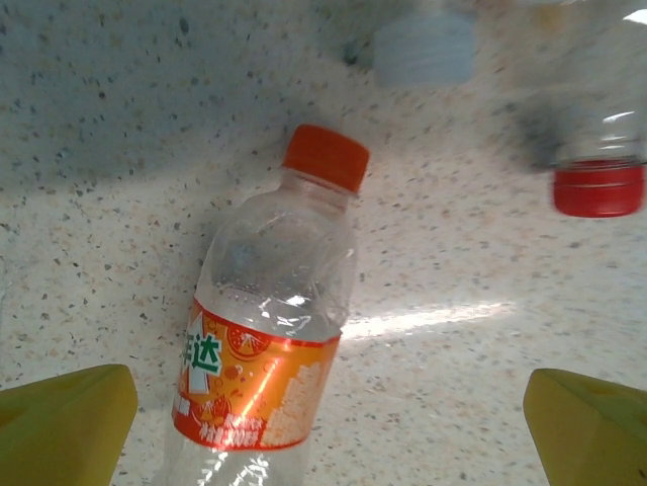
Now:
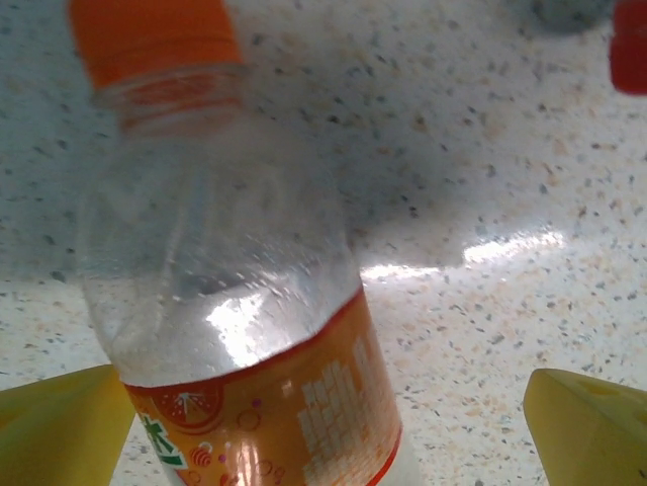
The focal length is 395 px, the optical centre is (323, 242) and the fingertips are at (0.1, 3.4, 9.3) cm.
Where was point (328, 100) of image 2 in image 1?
[394, 194]
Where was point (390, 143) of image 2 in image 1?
[428, 222]
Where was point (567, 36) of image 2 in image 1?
[528, 175]
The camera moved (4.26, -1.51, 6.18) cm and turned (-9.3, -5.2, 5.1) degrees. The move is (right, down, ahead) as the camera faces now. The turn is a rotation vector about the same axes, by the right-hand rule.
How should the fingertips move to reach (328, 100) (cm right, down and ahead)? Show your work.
Match in image 1: (394, 194)
Lens distortion: small
With the camera's turn undone = (394, 194) rotated by (9.3, 5.2, -5.1) degrees = (427, 117)
Shift in x = 427 − 328 = 99 px
Pixels from centre = 427 − 323 = 104 px
Depth = (focal length × move right − pixels from centre × move ahead) ÷ shift = (395 × 4.26 − 104 × 6.18) ÷ 99 = (1682.7 − 642.72) ÷ 99 = 1039.98 ÷ 99 = 10.5 cm
Right of the camera = (x − centre x) × depth ÷ focal length = (328 − 323) × 10.5 ÷ 395 = 0.1 cm
Down from the camera = (y − centre y) × depth ÷ focal length = (100 − 242) × 10.5 ÷ 395 = -3.8 cm
From the fingertips = (right, down, depth) − fingertips = (0.1, -3.8, 10.5) − (0.1, 3.4, 9.3) = (0.0, -7.2, 1.2) cm
Would closing now pinch that exact spot? no
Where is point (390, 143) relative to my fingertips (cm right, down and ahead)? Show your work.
Match in image 1: (428, 222)
Lens distortion: small
With the camera's turn undone = (428, 222) rotated by (9.3, 5.2, -5.1) degrees = (465, 144)
Shift in x = 465 − 390 = 75 px
Pixels from centre = 465 − 323 = 142 px
Depth = (focal length × move right − pixels from centre × move ahead) ÷ shift = (395 × 4.26 − 142 × 6.18) ÷ 75 = (1682.7 − 877.56) ÷ 75 = 805.14 ÷ 75 = 10.7 cm
Right of the camera = (x − centre x) × depth ÷ focal length = (390 − 323) × 10.7 ÷ 395 = 1.8 cm
Down from the camera = (y − centre y) × depth ÷ focal length = (143 − 242) × 10.7 ÷ 395 = -2.7 cm
From the fingertips = (right, down, depth) − fingertips = (1.8, -2.7, 10.7) − (0.1, 3.4, 9.3) = (1.7, -6.1, 1.4) cm
Would closing now pinch that exact spot? no
